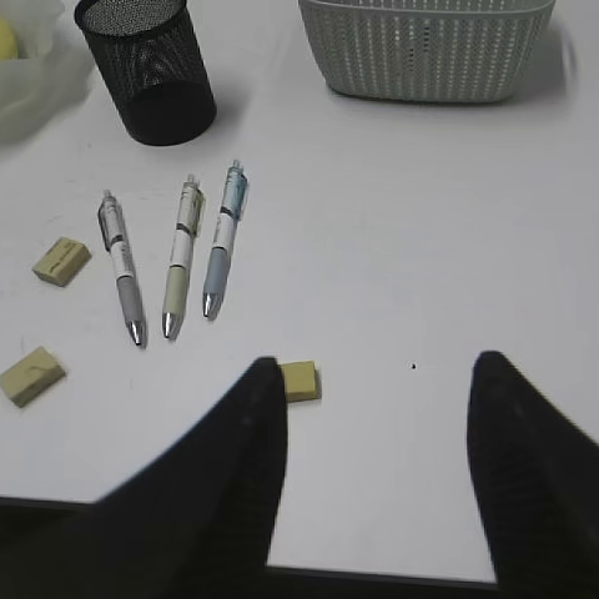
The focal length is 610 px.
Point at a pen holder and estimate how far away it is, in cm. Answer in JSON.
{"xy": [147, 69], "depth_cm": 45.5}
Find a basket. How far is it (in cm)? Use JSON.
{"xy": [421, 51], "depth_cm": 47.9}
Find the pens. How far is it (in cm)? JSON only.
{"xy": [181, 250], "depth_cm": 43.2}
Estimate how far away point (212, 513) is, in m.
0.072
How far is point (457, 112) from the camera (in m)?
0.520
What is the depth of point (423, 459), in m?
0.343
